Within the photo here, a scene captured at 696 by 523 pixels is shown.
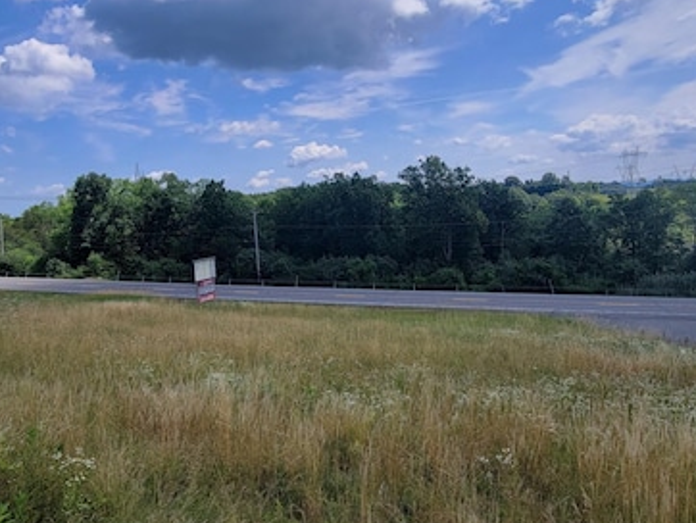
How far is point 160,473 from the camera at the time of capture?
11.4ft

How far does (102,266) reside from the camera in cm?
5186

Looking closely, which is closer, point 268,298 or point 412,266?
point 268,298

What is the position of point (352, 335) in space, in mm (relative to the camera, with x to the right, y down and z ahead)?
(75, 1591, 12242)

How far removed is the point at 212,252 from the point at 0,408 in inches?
1911

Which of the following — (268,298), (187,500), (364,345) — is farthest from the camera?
(268,298)

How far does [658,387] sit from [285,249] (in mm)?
45073

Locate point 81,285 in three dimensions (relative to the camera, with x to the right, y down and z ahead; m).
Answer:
(-20.93, 1.80, 42.16)

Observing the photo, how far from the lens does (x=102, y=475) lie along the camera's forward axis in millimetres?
3061

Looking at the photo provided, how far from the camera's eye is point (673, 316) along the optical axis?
26.3 meters

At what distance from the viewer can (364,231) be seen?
48.6 m

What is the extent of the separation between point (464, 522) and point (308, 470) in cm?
113

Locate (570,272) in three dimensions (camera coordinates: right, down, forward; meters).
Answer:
(15.98, 0.62, 40.63)

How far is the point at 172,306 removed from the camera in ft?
70.1

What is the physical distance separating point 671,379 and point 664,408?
3003mm

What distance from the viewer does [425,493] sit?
3453 millimetres

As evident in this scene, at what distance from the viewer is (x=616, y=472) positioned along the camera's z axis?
139 inches

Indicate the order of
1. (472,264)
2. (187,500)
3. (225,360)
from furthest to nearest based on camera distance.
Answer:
(472,264)
(225,360)
(187,500)

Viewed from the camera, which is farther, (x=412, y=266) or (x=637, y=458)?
(x=412, y=266)

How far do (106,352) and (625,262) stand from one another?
40022 mm

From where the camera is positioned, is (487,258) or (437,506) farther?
(487,258)

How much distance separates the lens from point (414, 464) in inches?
152

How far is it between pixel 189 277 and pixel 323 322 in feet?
111
